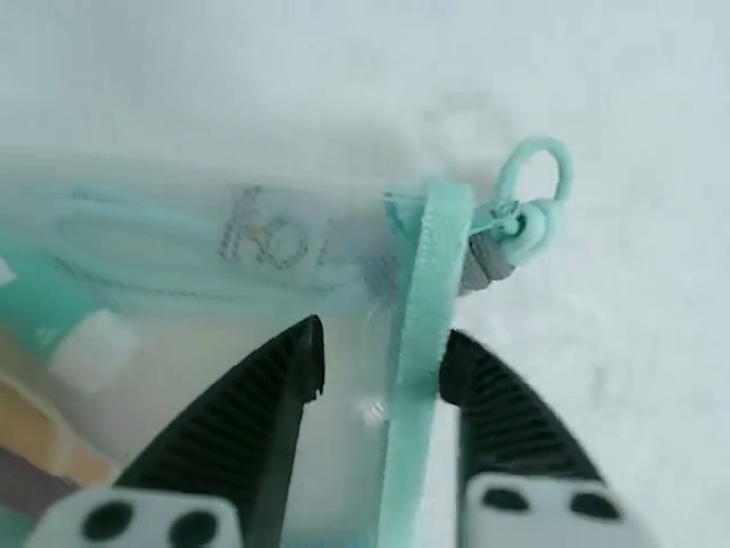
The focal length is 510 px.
1. Could you check if the point at 517,501 is closer to the camera than 4.9 centimeters?
(a) Yes
(b) No
(b) No
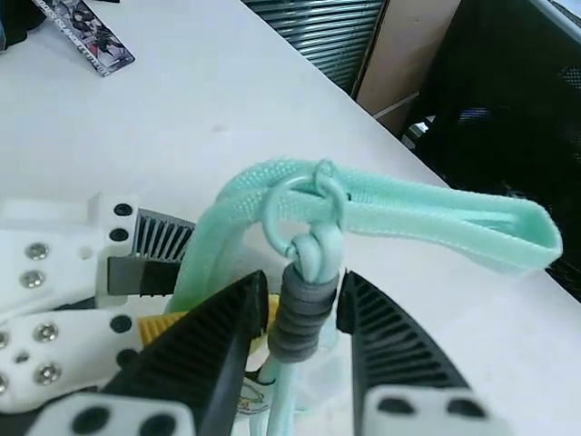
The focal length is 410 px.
2. Could you check if the point at 505,333 is closer to the camera than 79 centimeters?
(a) Yes
(b) No
(a) Yes
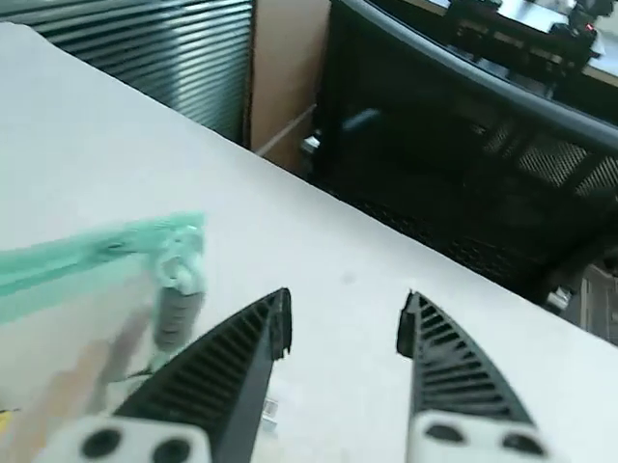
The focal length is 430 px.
3. Could you check if the point at 239,83 is closer to the camera than 60 centimeters?
(a) No
(b) Yes
(a) No
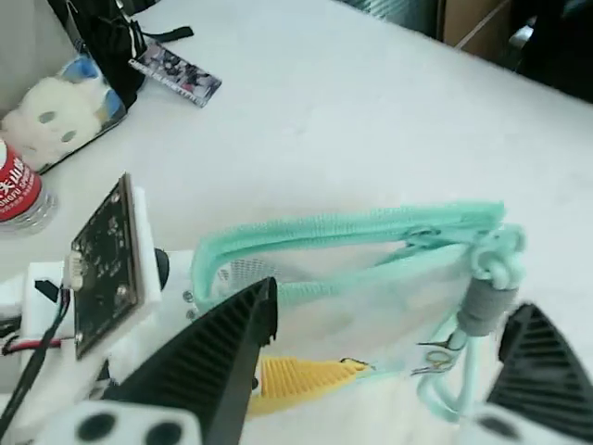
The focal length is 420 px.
4. Could you check if the point at 59,184 is closer to the camera than 23 centimeters?
(a) No
(b) Yes
(a) No
